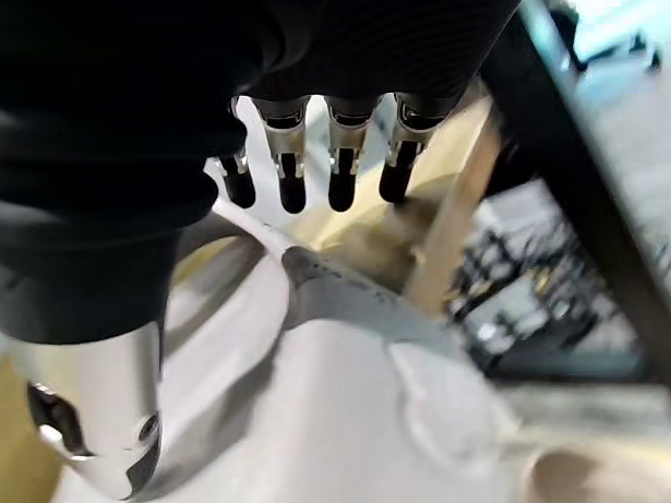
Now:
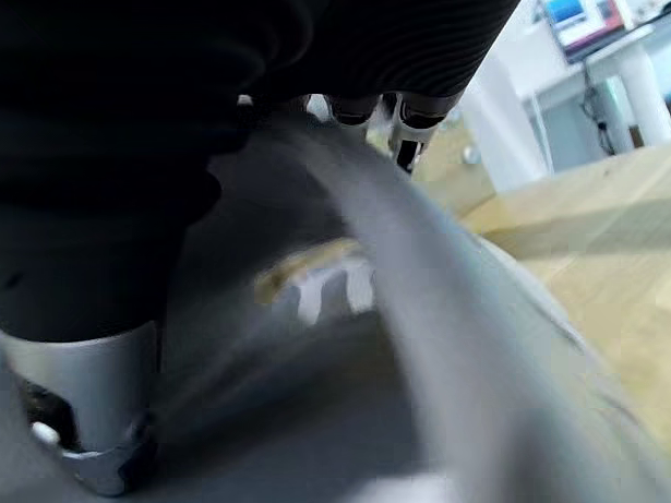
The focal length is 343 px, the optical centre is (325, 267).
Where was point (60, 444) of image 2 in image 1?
on the gripper
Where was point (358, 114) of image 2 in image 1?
on the gripper
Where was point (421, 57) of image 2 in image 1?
on the gripper
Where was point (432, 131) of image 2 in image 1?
on the gripper
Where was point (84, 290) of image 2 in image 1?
on the gripper
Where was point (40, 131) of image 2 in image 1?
on the gripper
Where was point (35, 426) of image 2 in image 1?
on the gripper
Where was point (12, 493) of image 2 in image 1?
out of view
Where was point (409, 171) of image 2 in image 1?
on the gripper
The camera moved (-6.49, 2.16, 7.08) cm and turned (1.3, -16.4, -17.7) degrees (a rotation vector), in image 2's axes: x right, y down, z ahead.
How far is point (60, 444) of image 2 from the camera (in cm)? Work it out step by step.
Match in image 1: it moves with the camera, so can't triangulate
Depth by eye ≈ 7.1 cm
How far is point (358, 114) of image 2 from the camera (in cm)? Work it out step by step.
Match in image 1: it moves with the camera, so can't triangulate
Depth by eye ≈ 11.5 cm
